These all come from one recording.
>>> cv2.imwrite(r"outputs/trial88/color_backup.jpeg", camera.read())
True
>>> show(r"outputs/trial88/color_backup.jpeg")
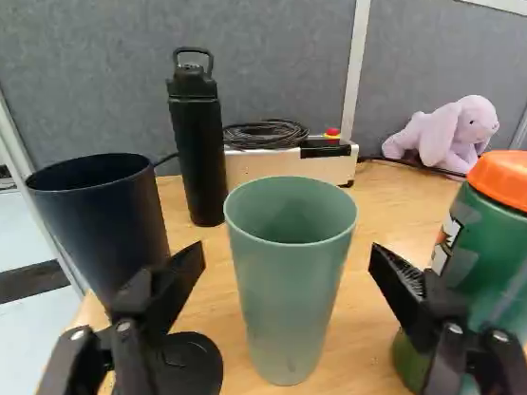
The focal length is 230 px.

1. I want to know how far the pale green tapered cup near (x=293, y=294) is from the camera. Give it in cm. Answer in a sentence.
The camera sees the pale green tapered cup near (x=293, y=294) at a depth of 12.9 cm.
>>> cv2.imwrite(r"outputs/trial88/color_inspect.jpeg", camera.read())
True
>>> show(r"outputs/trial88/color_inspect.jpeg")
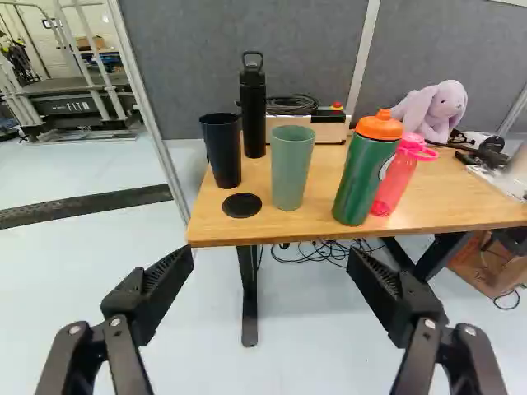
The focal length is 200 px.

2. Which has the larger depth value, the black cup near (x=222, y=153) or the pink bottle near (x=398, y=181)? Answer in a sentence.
Ranking the black cup near (x=222, y=153) and the pink bottle near (x=398, y=181) by depth, the farther comes out as the black cup.
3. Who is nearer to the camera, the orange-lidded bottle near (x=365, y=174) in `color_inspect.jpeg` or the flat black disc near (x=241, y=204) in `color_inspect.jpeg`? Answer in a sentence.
Of the orange-lidded bottle near (x=365, y=174) in `color_inspect.jpeg` and the flat black disc near (x=241, y=204) in `color_inspect.jpeg`, the one in front from the camera's view is the orange-lidded bottle.
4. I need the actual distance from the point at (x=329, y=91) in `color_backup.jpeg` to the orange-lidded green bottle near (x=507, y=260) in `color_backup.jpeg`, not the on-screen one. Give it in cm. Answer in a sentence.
The distance of the point at (x=329, y=91) in `color_backup.jpeg` from the orange-lidded green bottle near (x=507, y=260) in `color_backup.jpeg` is about 64.1 cm.
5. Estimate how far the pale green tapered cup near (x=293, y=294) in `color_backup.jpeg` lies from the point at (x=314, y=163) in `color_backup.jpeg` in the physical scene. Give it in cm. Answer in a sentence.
distance from the point at (x=314, y=163) in `color_backup.jpeg` to the pale green tapered cup near (x=293, y=294) in `color_backup.jpeg` is roughly 40.7 cm
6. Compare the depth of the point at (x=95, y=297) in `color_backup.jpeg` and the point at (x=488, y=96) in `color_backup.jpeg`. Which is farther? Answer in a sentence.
In terms of distance to the camera, between the point at (x=95, y=297) in `color_backup.jpeg` and the point at (x=488, y=96) in `color_backup.jpeg` the larger belongs to the point at (x=488, y=96) in `color_backup.jpeg`.
